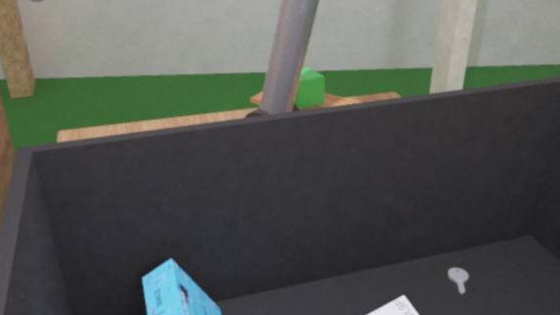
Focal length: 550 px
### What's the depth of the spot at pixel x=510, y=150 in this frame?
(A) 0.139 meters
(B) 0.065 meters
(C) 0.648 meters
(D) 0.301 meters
(C)

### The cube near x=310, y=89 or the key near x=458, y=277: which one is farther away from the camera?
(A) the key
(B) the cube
(B)

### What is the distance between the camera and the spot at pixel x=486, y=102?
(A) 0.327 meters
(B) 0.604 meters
(B)

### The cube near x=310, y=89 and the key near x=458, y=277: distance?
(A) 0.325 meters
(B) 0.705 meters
(A)

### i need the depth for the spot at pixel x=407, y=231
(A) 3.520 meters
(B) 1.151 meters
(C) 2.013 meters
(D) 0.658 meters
(D)

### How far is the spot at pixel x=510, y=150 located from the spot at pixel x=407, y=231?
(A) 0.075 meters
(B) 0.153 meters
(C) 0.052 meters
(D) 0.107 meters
(B)

